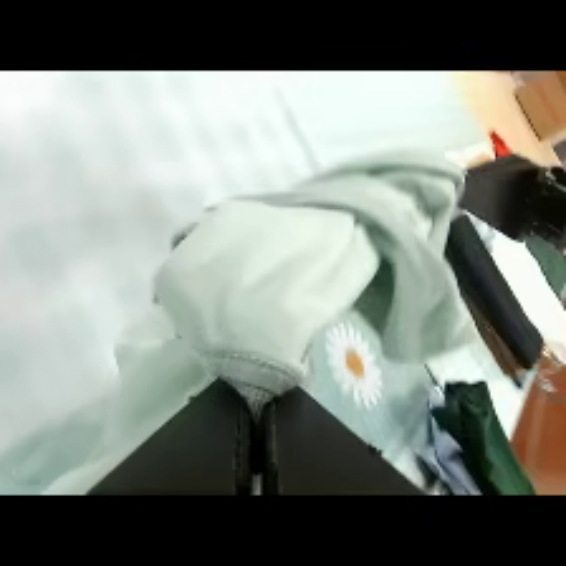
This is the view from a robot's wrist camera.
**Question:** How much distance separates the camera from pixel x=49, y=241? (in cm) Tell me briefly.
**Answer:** Somewhere near 52.9 centimeters.

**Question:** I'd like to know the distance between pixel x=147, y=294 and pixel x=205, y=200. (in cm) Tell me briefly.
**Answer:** That's roughly 16.7 centimeters.

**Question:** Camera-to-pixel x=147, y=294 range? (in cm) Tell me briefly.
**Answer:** I'd estimate 59.3 centimeters.

